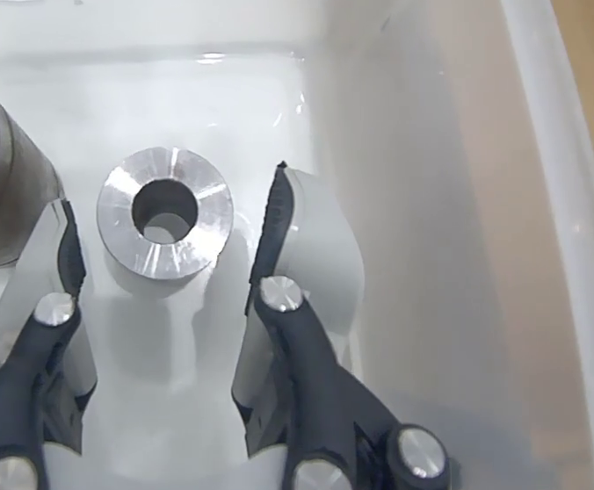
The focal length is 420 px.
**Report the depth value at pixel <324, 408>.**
74 mm.

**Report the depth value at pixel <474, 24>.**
99 mm.

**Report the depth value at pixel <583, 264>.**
86 mm.

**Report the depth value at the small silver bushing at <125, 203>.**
109 mm.

